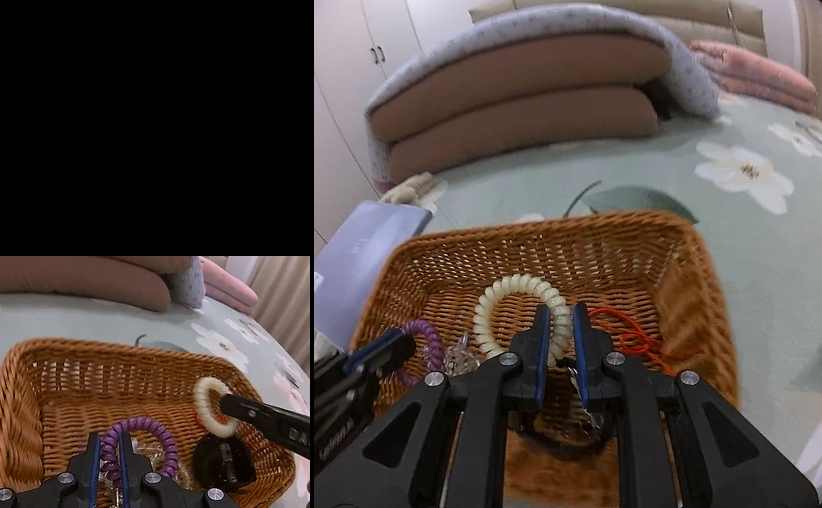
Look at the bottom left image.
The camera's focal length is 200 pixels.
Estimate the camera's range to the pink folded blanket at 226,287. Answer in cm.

The depth is 117.3 centimetres.

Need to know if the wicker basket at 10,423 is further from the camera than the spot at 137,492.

Yes.

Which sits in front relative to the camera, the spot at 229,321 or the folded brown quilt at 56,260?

The folded brown quilt at 56,260 is in front.

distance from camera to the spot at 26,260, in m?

About 0.296 metres.

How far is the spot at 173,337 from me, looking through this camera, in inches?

It's roughly 17.4 inches from the lens.

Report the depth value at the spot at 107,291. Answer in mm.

It's 434 millimetres away.

